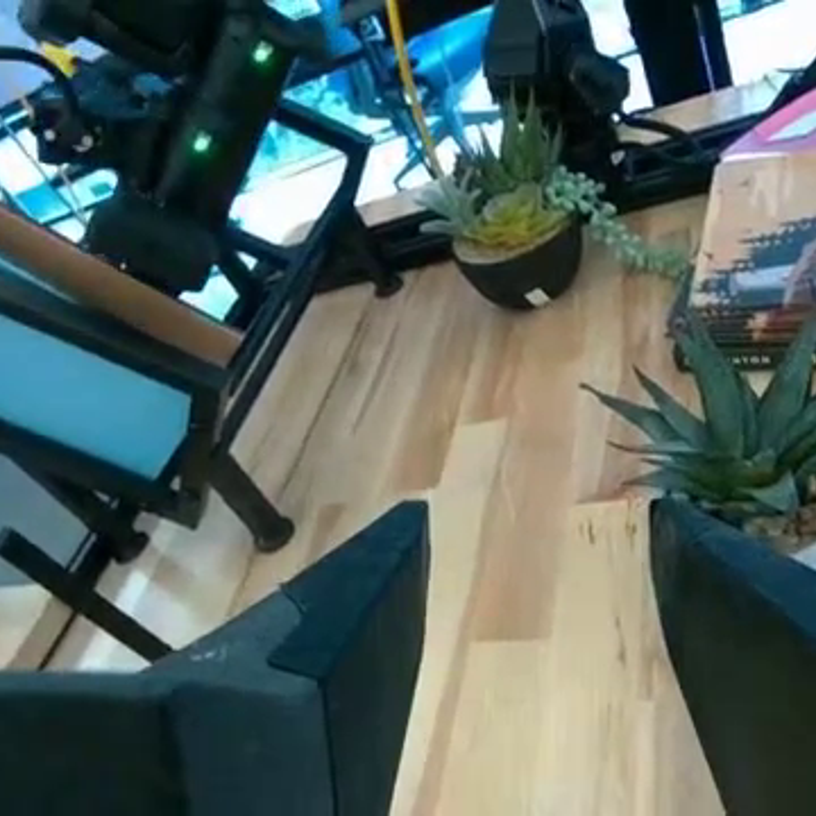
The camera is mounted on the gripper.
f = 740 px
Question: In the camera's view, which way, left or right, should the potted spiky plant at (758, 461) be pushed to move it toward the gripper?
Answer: left

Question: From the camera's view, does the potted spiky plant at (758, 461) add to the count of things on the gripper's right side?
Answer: yes

